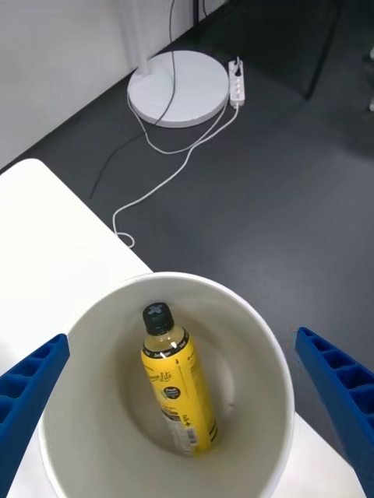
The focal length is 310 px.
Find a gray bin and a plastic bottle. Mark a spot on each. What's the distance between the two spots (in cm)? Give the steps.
Gray bin: at (101, 373), depth ≈ 35.8 cm
Plastic bottle: at (178, 381), depth ≈ 33.0 cm
Gap across the image ≈ 9.0 cm
Depth gap = 35.8 − 33.0 = 2.8 cm
Straight-line distance = √(gap across the image² + depth gap²) = √(9.0² + 2.8²) = 9.4 cm
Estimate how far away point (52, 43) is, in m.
1.358
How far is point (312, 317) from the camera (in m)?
1.193
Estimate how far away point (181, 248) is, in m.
1.343
